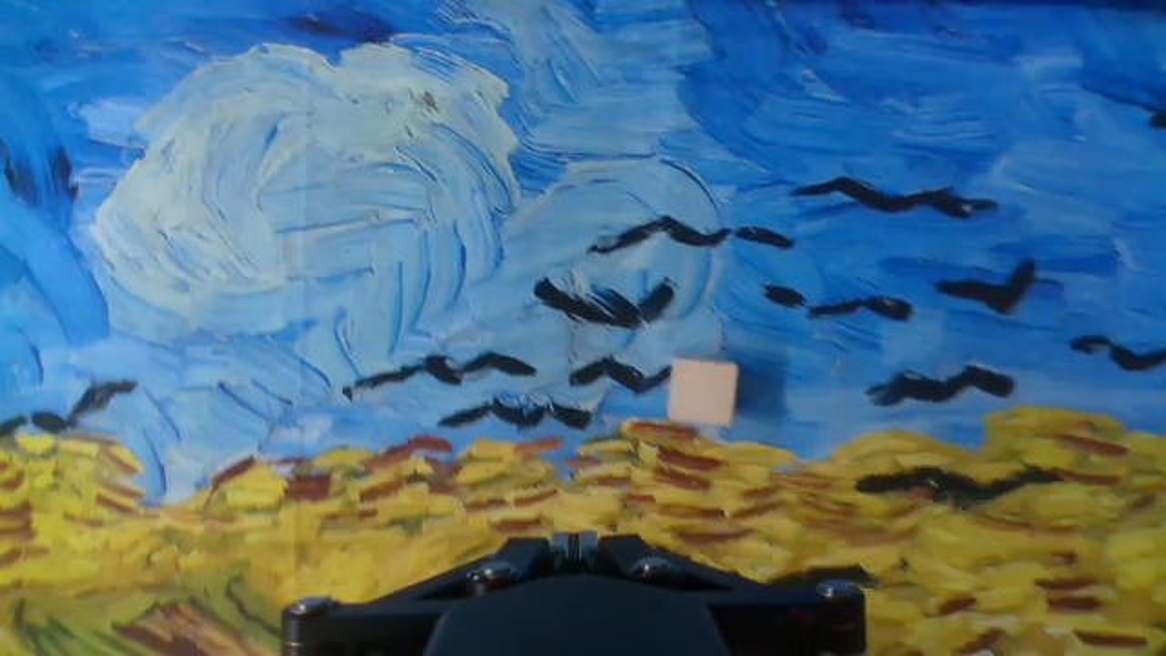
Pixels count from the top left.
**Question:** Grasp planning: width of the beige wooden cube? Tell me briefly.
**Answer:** Around 3.1 cm across.

